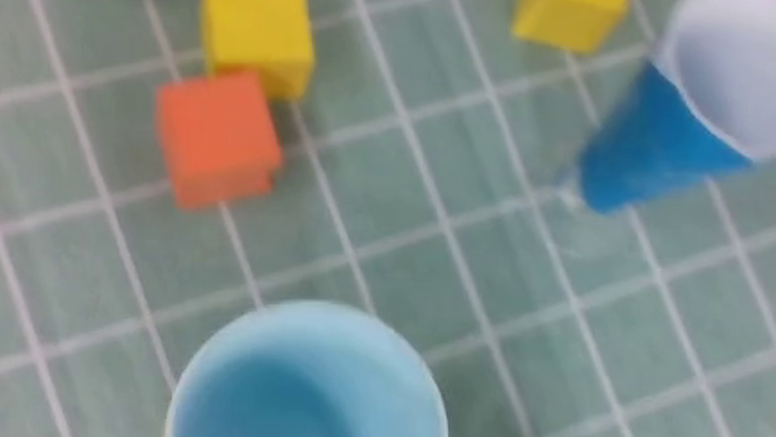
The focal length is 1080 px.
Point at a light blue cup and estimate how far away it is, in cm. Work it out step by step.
Position in the image: (735, 92)
Endpoints: (643, 71), (773, 156)
Apparent size = sqrt((773 - 643)^2 + (156 - 71)^2) = 155 px
True size ≈ 4.8 cm
Depth = focal length * true size / apparent size = 1080 * 4.8 / 155 = 33.4 cm
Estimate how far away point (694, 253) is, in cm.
46.3
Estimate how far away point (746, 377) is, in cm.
45.6
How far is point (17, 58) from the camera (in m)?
0.41
